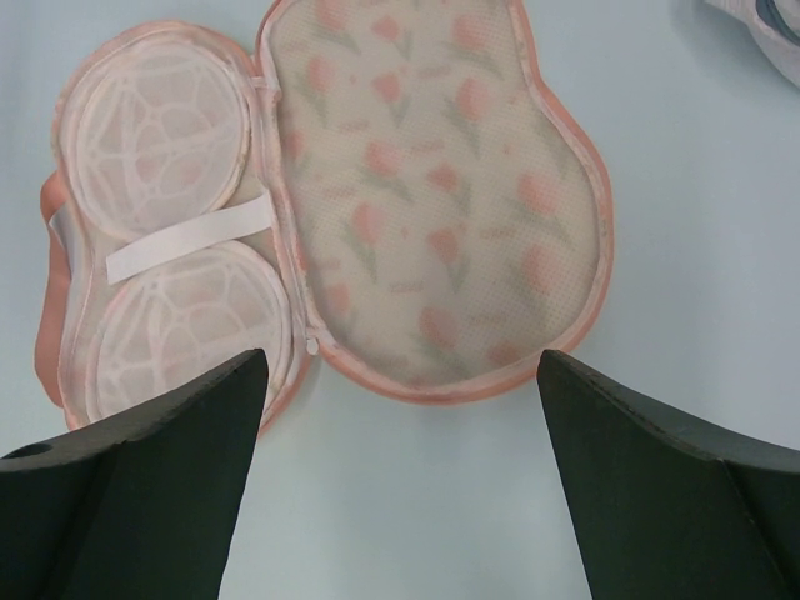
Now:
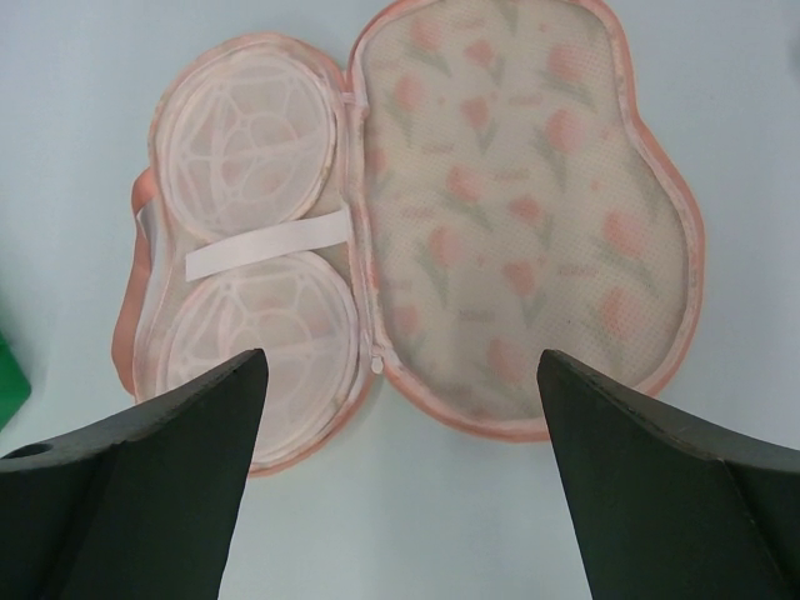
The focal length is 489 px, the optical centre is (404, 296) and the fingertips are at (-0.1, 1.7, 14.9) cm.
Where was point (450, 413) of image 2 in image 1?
[389, 384]
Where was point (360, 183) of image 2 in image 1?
[279, 166]
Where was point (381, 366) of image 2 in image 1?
[317, 347]
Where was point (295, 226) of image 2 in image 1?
[217, 217]
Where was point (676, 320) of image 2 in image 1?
[591, 270]
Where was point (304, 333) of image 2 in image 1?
[237, 323]
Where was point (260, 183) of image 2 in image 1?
[178, 176]
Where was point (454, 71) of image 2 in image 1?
[362, 49]
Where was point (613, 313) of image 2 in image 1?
[533, 269]
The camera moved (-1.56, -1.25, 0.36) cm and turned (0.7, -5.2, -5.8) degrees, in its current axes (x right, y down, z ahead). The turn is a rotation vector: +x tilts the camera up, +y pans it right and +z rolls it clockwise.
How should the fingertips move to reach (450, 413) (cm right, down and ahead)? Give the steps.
Same point in image 1: (389, 384)
Lens distortion: small
With the camera's turn undone = (389, 384) rotated by (-0.7, 5.2, 5.8) degrees = (424, 390)
Shift in x = 424 - 450 = -26 px
Pixels from centre = 424 - 404 = 20 px
Depth = (focal length * move right - pixels from centre * move ahead) / shift = (489 * (-1.56) - 20 * 0.36) / (-26) = (-762.84 - 7.2) / (-26) = -770.04 / (-26) = 29.6 cm
Right of the camera = (x - centre x) * depth / focal length = (450 - 404) * 29.6 / 489 = 2.8 cm
Down from the camera = (y - centre y) * depth / focal length = (413 - 296) * 29.6 / 489 = 7.1 cm
From the fingertips = (right, down, depth) - fingertips = (2.8, 7.1, 29.6) - (-0.1, 1.7, 14.9) = (2.9, 5.4, 14.7) cm
If I closed now, would that point be between the fingertips? no
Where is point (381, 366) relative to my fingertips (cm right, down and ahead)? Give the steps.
Same point in image 1: (317, 347)
Lens distortion: small
With the camera's turn undone = (317, 347) rotated by (-0.7, 5.2, 5.8) degrees = (357, 346)
Shift in x = 357 - 381 = -24 px
Pixels from centre = 357 - 404 = -47 px
Depth = (focal length * move right - pixels from centre * move ahead) / shift = (489 * (-1.56) - (-47) * 0.36) / (-24) = (-762.84 - (-16.92)) / (-24) = -745.92 / (-24) = 31.1 cm
Right of the camera = (x - centre x) * depth / focal length = (381 - 404) * 31.1 / 489 = -1.5 cm
Down from the camera = (y - centre y) * depth / focal length = (366 - 296) * 31.1 / 489 = 4.5 cm
From the fingertips = (right, down, depth) - fingertips = (-1.5, 4.5, 31.1) - (-0.1, 1.7, 14.9) = (-1.4, 2.8, 16.2) cm
If I closed now, would that point be between the fingertips? no
